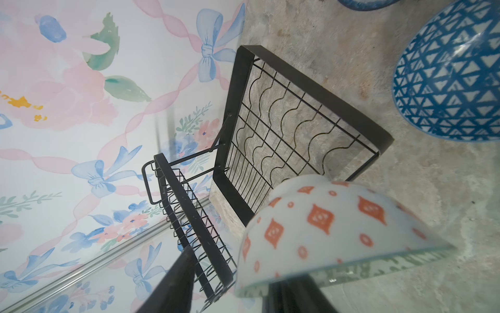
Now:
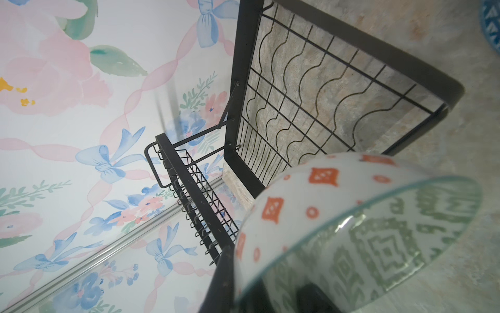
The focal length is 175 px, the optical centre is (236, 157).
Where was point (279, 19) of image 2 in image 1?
[266, 70]
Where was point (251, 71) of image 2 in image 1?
[242, 105]
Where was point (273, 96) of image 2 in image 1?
[259, 127]
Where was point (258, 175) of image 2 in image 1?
[244, 196]
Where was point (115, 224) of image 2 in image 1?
[96, 241]
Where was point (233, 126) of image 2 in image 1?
[223, 150]
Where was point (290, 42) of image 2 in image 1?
[274, 87]
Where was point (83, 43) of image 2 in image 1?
[101, 73]
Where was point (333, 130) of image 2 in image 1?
[308, 160]
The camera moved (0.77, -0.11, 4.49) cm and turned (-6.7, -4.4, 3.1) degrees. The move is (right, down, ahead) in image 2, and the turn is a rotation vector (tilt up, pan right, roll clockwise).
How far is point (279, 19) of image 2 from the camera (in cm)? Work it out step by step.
In image 1: (266, 70)
Lens distortion: small, but non-square pixels can throw off triangulation
Estimated depth ≈ 27.8 cm
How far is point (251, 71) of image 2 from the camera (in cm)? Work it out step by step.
In image 1: (242, 105)
Lens distortion: small, but non-square pixels can throw off triangulation
Estimated depth ≈ 37.2 cm
